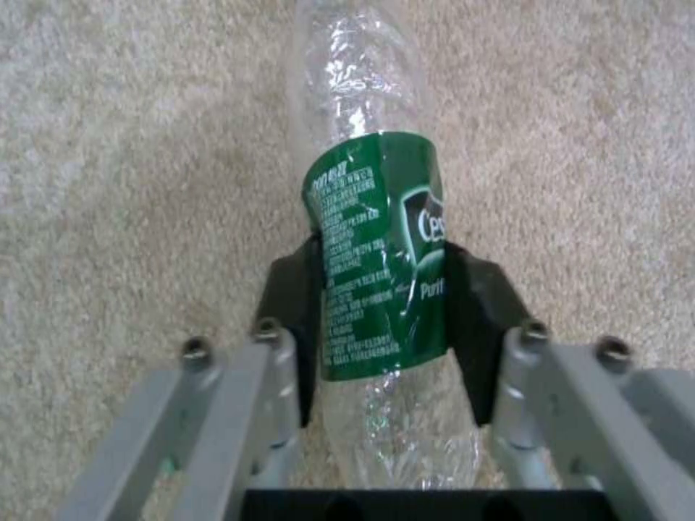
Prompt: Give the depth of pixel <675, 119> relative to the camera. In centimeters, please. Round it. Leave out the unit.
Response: 21

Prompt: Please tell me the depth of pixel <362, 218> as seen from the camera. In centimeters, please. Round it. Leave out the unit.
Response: 12

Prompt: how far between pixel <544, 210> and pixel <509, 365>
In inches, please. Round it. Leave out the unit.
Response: 5

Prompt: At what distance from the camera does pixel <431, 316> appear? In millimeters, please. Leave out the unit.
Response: 119

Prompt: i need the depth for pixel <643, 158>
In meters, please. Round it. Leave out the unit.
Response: 0.20

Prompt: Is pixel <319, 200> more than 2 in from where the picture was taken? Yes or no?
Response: Yes.

